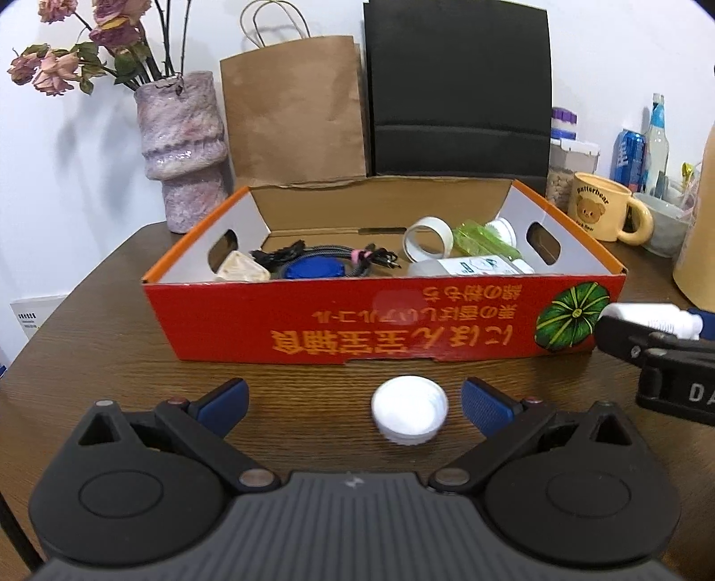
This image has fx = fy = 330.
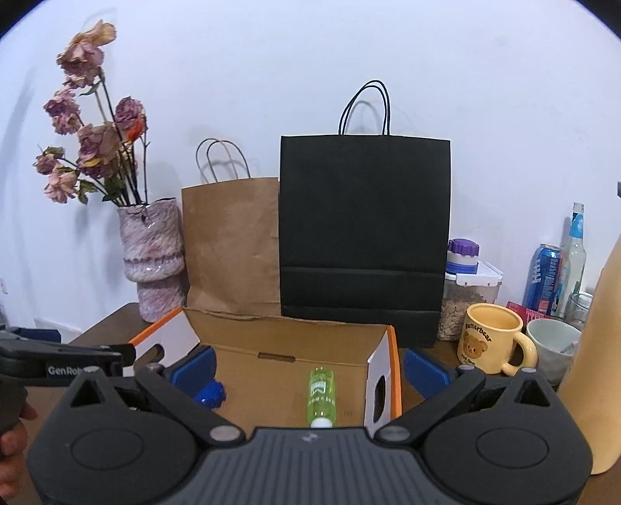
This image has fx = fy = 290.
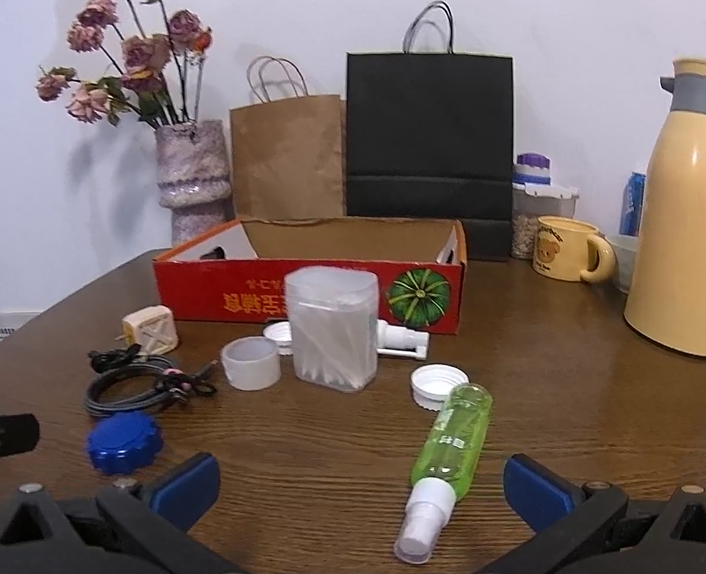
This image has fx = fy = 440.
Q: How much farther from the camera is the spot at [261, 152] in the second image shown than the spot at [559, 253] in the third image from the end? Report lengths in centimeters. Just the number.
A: 24.9
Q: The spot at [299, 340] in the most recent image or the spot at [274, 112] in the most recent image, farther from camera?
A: spot at [274, 112] in the most recent image
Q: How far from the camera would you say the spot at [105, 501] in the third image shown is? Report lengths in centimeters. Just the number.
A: 7.0
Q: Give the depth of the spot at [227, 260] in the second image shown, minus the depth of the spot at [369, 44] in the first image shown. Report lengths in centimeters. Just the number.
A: 17.1
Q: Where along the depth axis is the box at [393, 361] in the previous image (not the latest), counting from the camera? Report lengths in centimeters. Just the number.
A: 29.6
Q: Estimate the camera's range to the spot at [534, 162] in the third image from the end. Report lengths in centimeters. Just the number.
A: 39.9
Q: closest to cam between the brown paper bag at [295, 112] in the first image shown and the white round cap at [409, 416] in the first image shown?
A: white round cap
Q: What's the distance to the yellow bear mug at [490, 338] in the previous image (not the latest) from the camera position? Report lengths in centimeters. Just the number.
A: 34.3
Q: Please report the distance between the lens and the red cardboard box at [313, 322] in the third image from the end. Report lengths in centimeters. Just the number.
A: 19.7
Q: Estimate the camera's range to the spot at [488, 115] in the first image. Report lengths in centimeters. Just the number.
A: 37.1
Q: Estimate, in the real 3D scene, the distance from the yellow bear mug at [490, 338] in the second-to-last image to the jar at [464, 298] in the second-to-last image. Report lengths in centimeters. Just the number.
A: 9.6
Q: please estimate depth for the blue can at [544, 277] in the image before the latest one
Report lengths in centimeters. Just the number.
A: 44.1
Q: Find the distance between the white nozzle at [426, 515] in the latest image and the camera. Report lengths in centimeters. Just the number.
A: 17.8
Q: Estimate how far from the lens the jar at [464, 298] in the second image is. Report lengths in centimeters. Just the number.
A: 42.4
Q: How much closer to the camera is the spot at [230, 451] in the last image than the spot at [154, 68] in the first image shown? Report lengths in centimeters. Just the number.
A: 6.1
